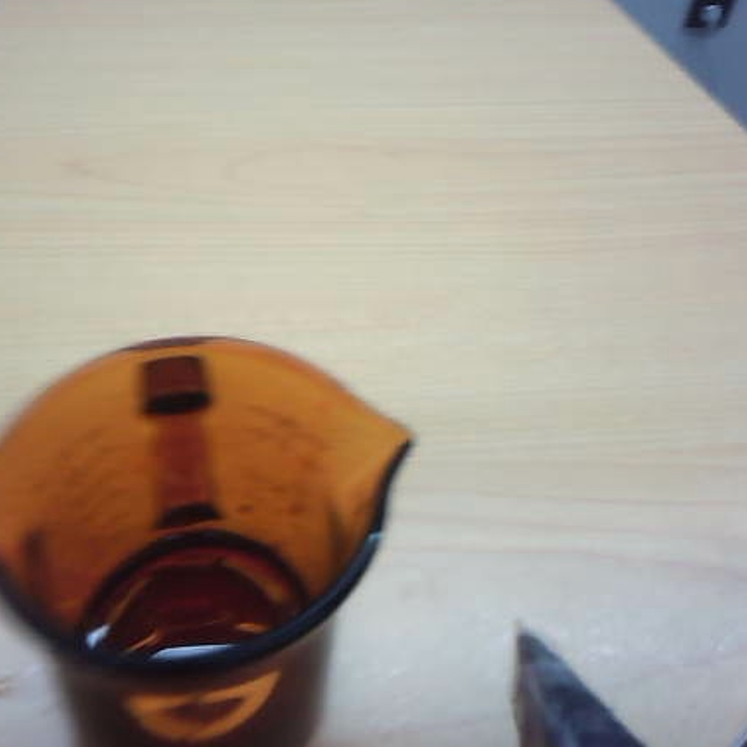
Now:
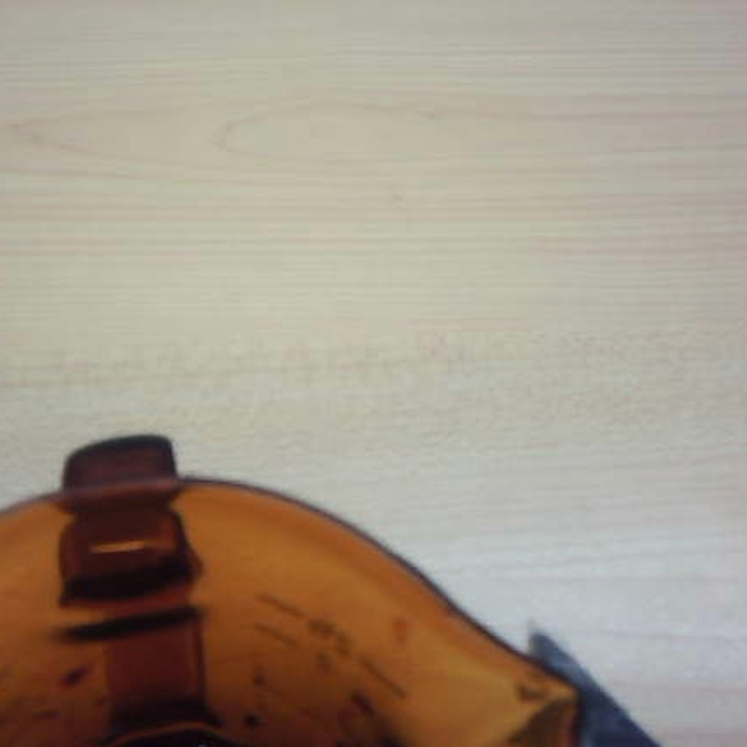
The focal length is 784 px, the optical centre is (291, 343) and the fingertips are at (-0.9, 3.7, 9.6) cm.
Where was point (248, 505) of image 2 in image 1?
[241, 350]
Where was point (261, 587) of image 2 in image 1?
[249, 400]
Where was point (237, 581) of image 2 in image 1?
[236, 399]
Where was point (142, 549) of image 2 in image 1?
[182, 390]
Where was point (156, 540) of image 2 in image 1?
[190, 385]
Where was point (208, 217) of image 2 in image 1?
[217, 228]
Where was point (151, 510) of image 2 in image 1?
[192, 361]
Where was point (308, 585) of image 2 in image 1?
[275, 393]
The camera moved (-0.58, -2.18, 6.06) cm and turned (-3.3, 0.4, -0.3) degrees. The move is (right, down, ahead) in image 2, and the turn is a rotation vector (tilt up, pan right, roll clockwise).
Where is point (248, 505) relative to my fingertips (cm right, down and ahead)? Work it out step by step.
In image 1: (241, 350)
Lens distortion: small
Corrected for the turn = (241, 350) rotated by (3.3, -0.4, 0.3) degrees = (236, 305)
Parallax in y = 305 - 505 = -200 px
Pixels from centre = 305 - 343 = -38 px
Depth = (focal length · move down - pixels from centre · move ahead) / parallax = (784 · (-2.18) - (-38) · 6.06) / (-200) = (-1709.12 - (-230.28)) / (-200) = -1478.84 / (-200) = 7.4 cm
Right of the camera = (x - centre x) · depth / focal length = (248 - 291) · 7.4 / 784 = -0.4 cm
Down from the camera = (y - centre y) · depth / focal length = (505 - 343) · 7.4 / 784 = 1.5 cm
From the fingertips = (right, down, depth) - fingertips = (-0.4, 1.5, 7.4) - (-0.9, 3.7, 9.6) = (0.5, -2.2, -2.2) cm
Would the fingertips close on that exact spot? no
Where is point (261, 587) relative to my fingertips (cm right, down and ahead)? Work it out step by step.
In image 1: (249, 400)
Lens distortion: small
Corrected for the turn = (249, 400) rotated by (3.3, -0.4, 0.3) degrees = (243, 355)
Parallax in y = 355 - 587 = -232 px
Pixels from centre = 355 - 343 = 12 px
Depth = (focal length · move down - pixels from centre · move ahead) / parallax = (784 · (-2.18) - 12 · 6.06) / (-232) = (-1709.12 - 72.72) / (-232) = -1781.84 / (-232) = 7.7 cm
Right of the camera = (x - centre x) · depth / focal length = (261 - 291) · 7.7 / 784 = -0.3 cm
Down from the camera = (y - centre y) · depth / focal length = (587 - 343) · 7.7 / 784 = 2.4 cm
From the fingertips = (right, down, depth) - fingertips = (-0.3, 2.4, 7.7) - (-0.9, 3.7, 9.6) = (0.6, -1.3, -1.9) cm
Would the fingertips close on that exact spot? no
